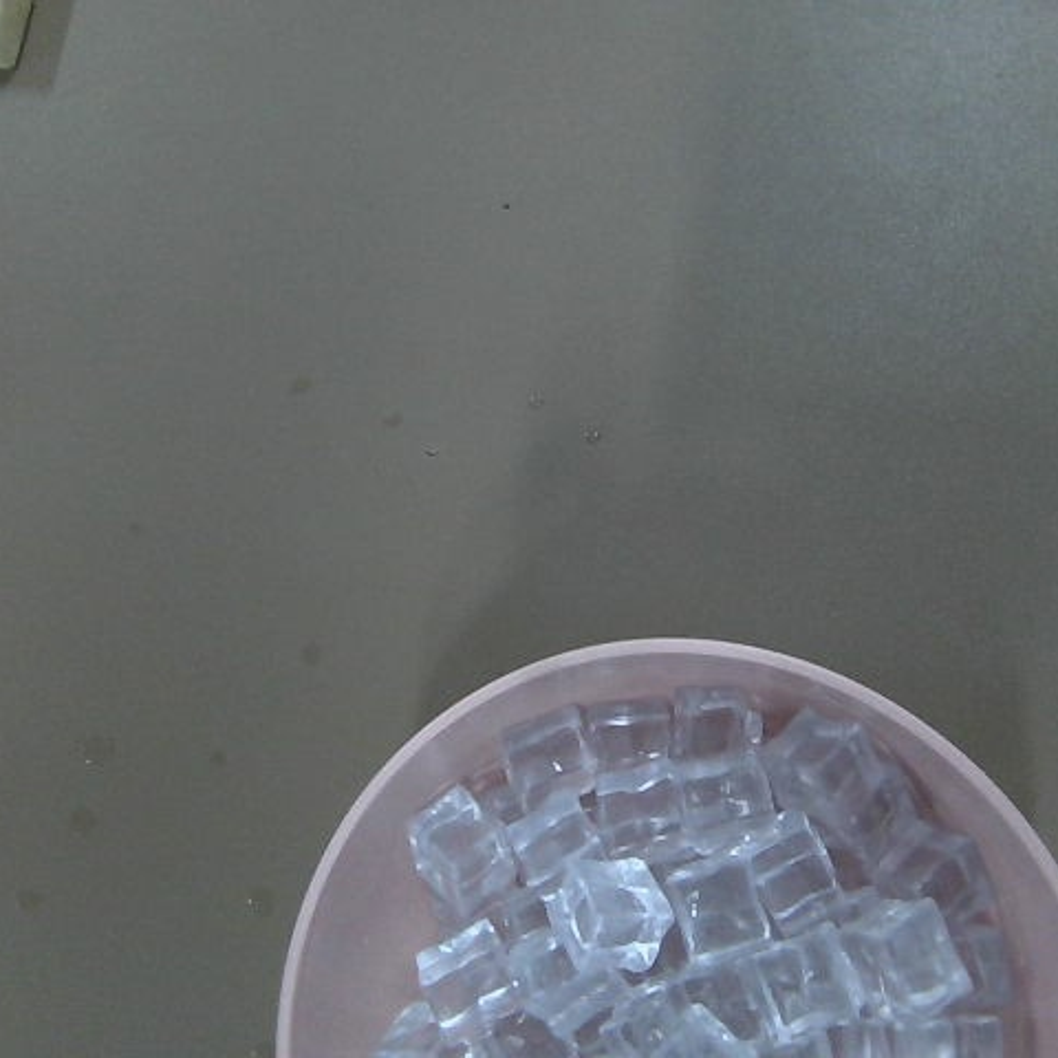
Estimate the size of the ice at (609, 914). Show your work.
True span ≈ 3.3 cm
Edges: (549, 914), (673, 914)
Span in pixels = 673 - 549 = 124 px
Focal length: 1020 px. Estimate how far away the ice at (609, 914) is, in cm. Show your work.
Depth = focal length * true span / span in pixels = 1020 * 3.3 / 124 = 27.1 cm
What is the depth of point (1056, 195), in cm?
34.0
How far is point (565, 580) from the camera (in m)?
0.358
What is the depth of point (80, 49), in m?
0.427
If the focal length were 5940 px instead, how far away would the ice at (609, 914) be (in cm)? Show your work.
Depth = focal length * true span / span in pixels = 5940 * 3.3 / 124 = 158.1 cm
